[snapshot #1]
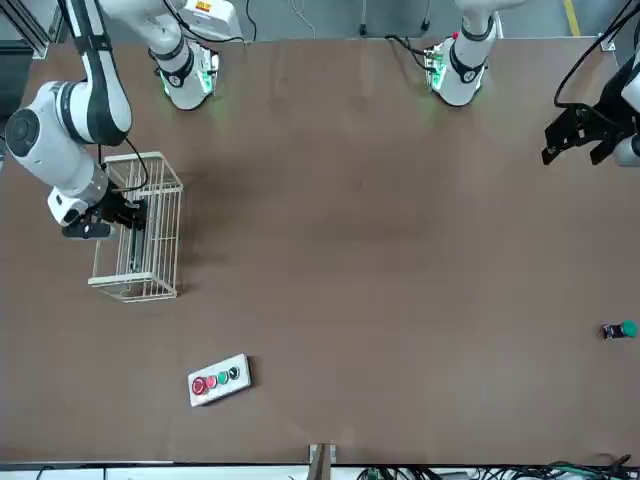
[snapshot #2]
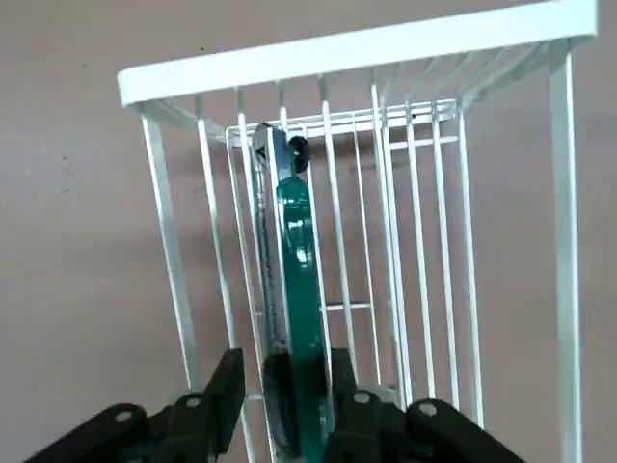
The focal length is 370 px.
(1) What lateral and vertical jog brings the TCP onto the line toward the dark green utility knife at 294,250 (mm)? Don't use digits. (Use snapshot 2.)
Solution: two millimetres to the right, forty-eight millimetres up
